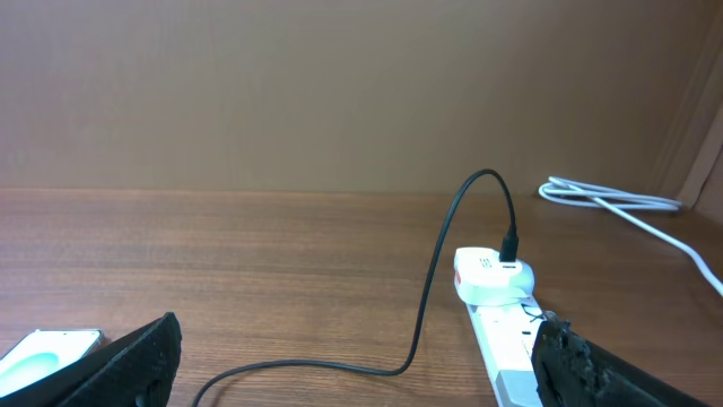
Prompt: Measure the gap from the fingertips to the phone. [cm] Just the number.
Response: 35.5

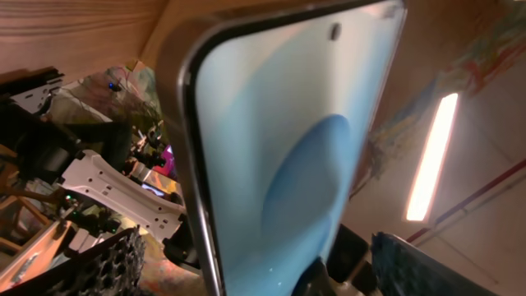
Prompt: Measure the gap from the fingertips to the phone. [cm] Just the number.
Response: 4.5

